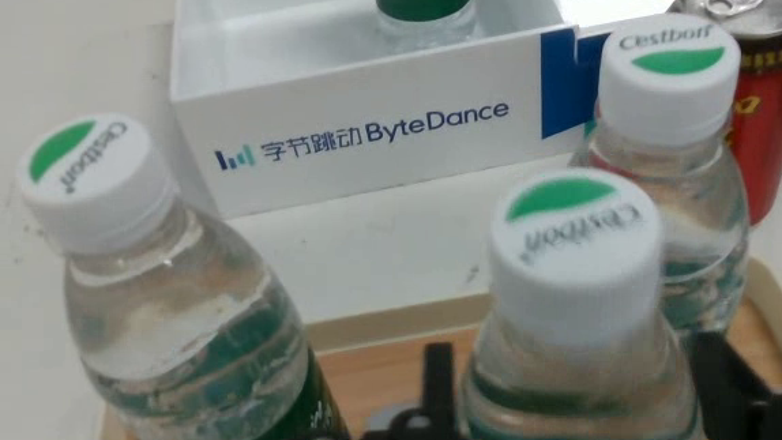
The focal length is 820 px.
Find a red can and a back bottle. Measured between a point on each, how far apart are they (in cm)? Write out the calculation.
Red can: at (762, 82), depth ≈ 33.5 cm
Back bottle: at (165, 328), depth ≈ 20.0 cm
Difference in the image plane ≈ 21.7 cm
Depth difference = 33.5 − 20.0 = 13.5 cm
Straight-line distance = √(difference in the image plane² + depth difference²) = √(21.7² + 13.5²) = 25.6 cm
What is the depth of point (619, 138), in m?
0.269
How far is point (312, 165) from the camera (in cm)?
43.0
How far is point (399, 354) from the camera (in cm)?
37.0
